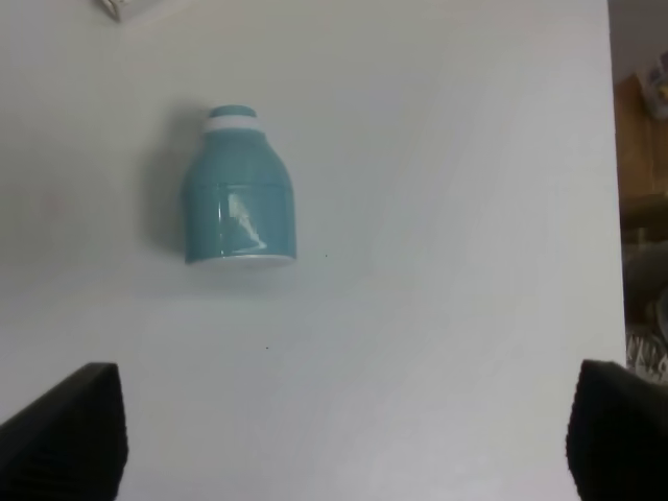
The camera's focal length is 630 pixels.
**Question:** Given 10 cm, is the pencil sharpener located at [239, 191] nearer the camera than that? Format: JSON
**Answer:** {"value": false}

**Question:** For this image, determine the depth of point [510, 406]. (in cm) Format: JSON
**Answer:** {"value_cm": 41.4}

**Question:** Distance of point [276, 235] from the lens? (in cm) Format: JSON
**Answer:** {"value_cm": 32.7}

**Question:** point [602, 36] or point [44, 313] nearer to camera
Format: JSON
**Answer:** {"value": "point [44, 313]"}

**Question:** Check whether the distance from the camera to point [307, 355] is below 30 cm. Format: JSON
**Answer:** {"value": false}

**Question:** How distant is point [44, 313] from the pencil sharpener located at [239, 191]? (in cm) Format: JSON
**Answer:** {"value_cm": 15.0}

